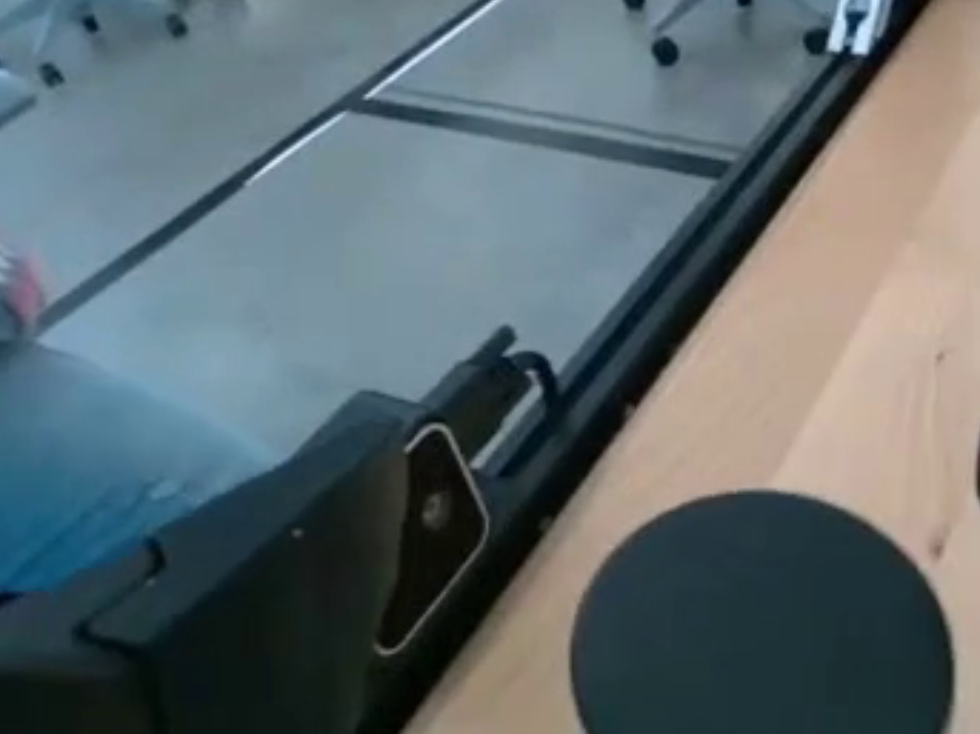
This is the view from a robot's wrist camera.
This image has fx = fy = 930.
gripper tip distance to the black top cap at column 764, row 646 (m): 0.024
